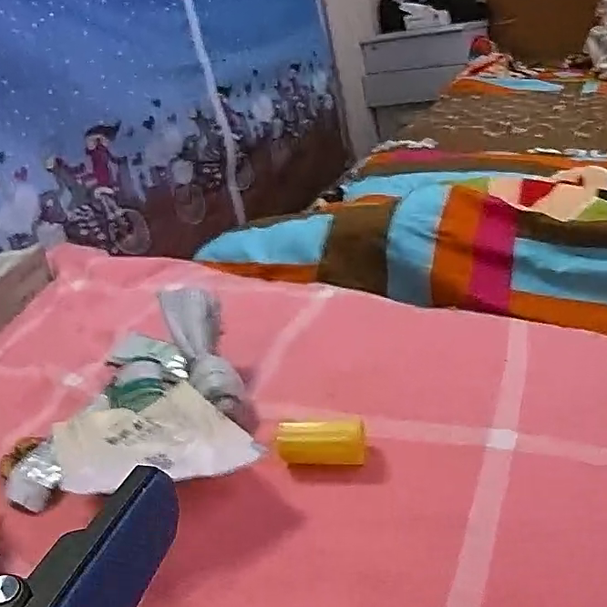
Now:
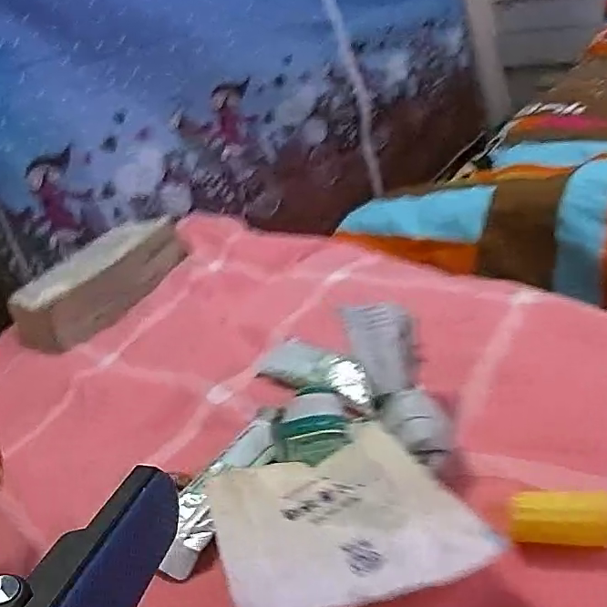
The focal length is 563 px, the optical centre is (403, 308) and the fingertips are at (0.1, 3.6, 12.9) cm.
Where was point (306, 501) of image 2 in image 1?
[123, 430]
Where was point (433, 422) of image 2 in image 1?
[225, 376]
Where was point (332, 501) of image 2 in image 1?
[141, 429]
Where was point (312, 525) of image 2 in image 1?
[126, 446]
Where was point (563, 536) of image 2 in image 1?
[324, 456]
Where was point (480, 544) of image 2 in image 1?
[248, 451]
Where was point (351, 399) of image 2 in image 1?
[173, 373]
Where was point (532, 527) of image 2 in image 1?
[293, 447]
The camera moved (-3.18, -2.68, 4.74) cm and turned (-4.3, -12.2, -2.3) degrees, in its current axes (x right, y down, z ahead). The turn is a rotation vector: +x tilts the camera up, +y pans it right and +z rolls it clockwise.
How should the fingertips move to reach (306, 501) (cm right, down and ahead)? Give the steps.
Same point in image 1: (123, 430)
Lens distortion: noticeable, but triangulation still works here
Corrected for the turn = (123, 430) rotated by (4.3, 12.2, 2.3) degrees = (259, 371)
Disparity in y = 371 - 501 = -130 px
Pixels from centre = 371 - 308 = 63 px
Depth = (focal length · move down - pixels from centre · move ahead) / disparity = (563 · (-2.68) - 63 · 4.74) / (-130) = (-1508.84 - 298.62) / (-130) = -1807.46 / (-130) = 13.9 cm
Right of the camera ≈ -2.5 cm
Down from the camera ≈ 5.0 cm
From the fingertips = (right, down, depth) - fingertips = (-2.5, 5.0, 13.9) - (0.1, 3.6, 12.9) = (-2.6, 1.4, 1.0) cm
Is that point where the fingertips would close? maybe
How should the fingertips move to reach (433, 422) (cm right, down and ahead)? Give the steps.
Same point in image 1: (225, 376)
Lens distortion: small
Corrected for the turn = (225, 376) rotated by (4.3, 12.2, 2.3) degrees = (349, 327)
Disparity in y = 327 - 422 = -95 px
Pixels from centre = 327 - 308 = 19 px
Depth = (focal length · move down - pixels from centre · move ahead) / disparity = (563 · (-2.68) - 19 · 4.74) / (-95) = (-1508.84 - 90.06) / (-95) = -1598.9 / (-95) = 16.8 cm
Right of the camera = (x - centre x) · depth / focal length = (433 - 403) · 16.8 / 563 = 0.9 cm
Down from the camera = (y - centre y) · depth / focal length = (422 - 308) · 16.8 / 563 = 3.4 cm
From the fingertips = (right, down, depth) - fingertips = (0.9, 3.4, 16.8) - (0.1, 3.6, 12.9) = (0.8, -0.2, 3.9) cm
Is that point where the fingertips would close? no
